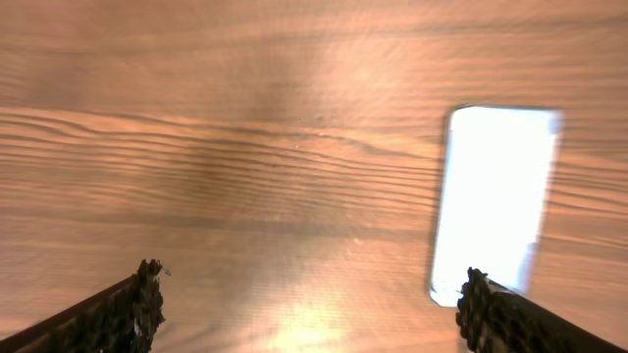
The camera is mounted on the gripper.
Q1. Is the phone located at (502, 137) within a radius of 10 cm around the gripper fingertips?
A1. No

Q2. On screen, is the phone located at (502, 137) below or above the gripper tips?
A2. Above

